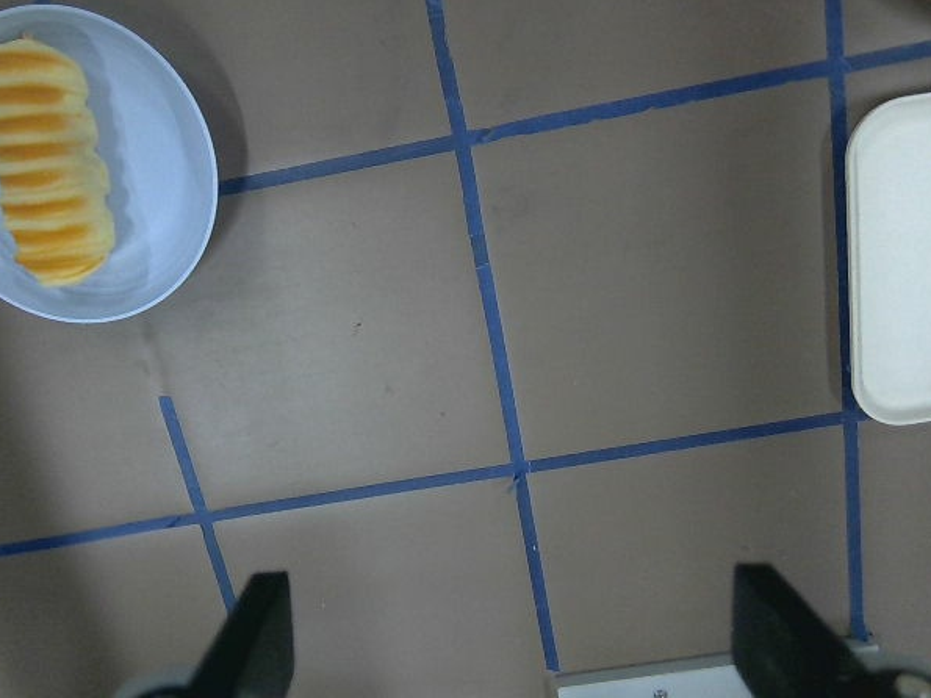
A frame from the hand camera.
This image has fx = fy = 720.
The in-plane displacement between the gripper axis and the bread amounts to 26.0 cm left and 12.2 cm up.
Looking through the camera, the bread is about 44.4 cm away.
